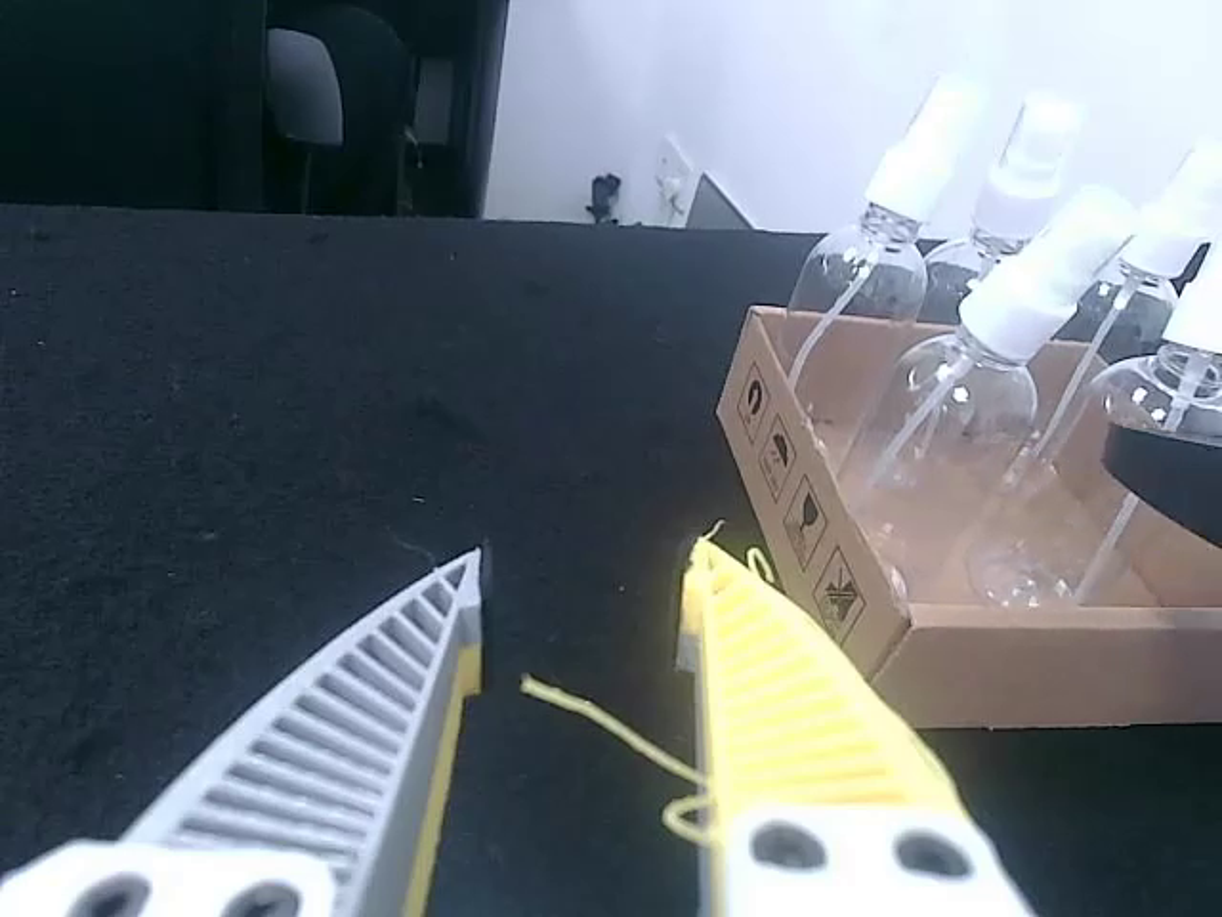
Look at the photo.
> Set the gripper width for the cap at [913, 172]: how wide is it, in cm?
around 1.6 cm
